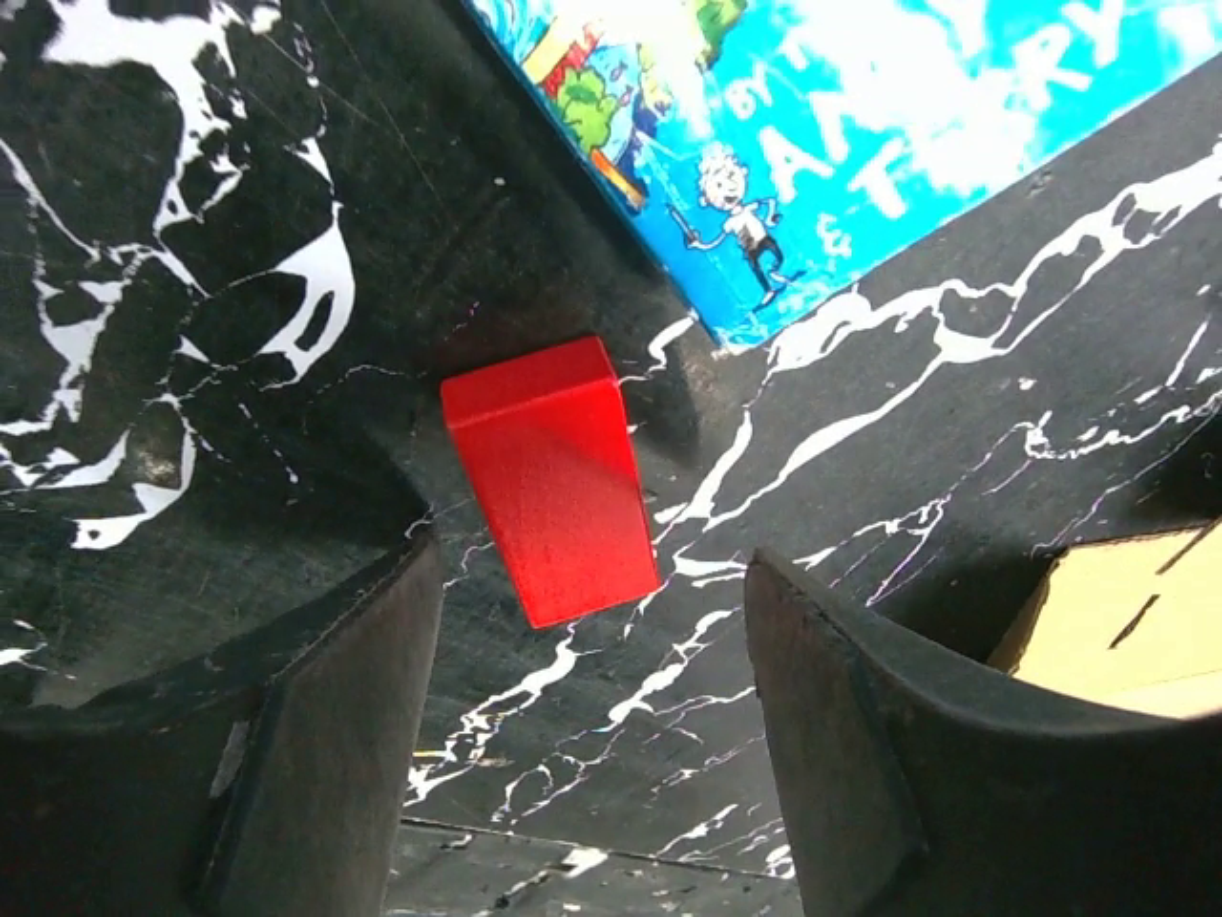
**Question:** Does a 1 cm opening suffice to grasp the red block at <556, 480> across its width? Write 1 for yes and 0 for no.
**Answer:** 0

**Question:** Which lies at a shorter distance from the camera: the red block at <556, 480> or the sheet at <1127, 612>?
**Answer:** red block

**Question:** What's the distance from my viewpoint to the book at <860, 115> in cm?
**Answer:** 8.8

